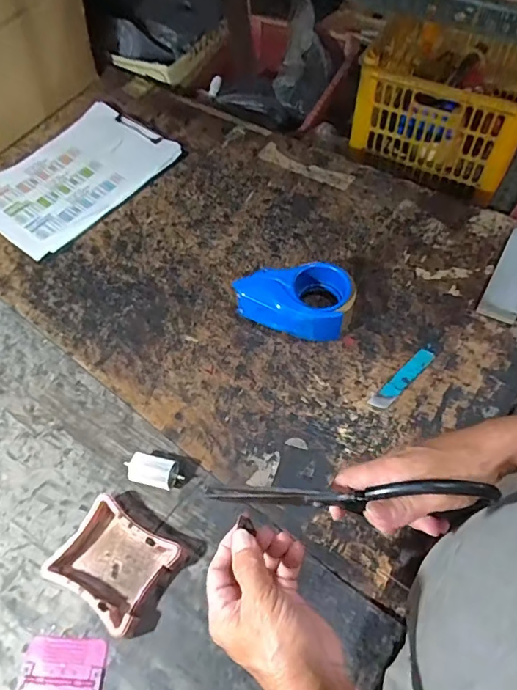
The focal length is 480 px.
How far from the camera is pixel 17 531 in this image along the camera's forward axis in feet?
1.843

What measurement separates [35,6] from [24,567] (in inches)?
32.44

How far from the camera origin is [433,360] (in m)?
0.643

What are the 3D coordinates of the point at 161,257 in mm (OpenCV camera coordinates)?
(-152, -136, 772)

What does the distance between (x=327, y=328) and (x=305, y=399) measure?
10.0 cm

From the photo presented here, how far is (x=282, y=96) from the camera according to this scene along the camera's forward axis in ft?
3.408

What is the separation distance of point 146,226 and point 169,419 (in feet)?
1.119

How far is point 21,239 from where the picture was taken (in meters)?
0.791

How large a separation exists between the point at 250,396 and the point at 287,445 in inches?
3.33

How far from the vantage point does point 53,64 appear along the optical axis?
2.876 feet

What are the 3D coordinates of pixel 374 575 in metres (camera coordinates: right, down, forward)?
(0.127, 0.252, 0.513)

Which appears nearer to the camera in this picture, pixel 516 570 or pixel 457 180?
pixel 516 570

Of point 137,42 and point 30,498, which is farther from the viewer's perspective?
point 137,42

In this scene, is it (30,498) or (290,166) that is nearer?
(30,498)

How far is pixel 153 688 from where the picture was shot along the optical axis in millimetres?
471

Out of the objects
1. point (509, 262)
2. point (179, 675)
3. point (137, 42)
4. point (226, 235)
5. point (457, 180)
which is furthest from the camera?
point (137, 42)

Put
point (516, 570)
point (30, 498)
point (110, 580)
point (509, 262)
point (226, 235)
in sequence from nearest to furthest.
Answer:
point (516, 570)
point (110, 580)
point (30, 498)
point (509, 262)
point (226, 235)

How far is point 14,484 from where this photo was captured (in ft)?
1.935

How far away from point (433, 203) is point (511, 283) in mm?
199

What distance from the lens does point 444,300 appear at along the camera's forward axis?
691mm

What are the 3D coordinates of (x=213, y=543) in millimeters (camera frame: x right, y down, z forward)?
(-52, 228, 542)

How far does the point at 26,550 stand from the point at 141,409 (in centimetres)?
20.9

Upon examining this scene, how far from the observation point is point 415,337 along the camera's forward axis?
2.183 feet
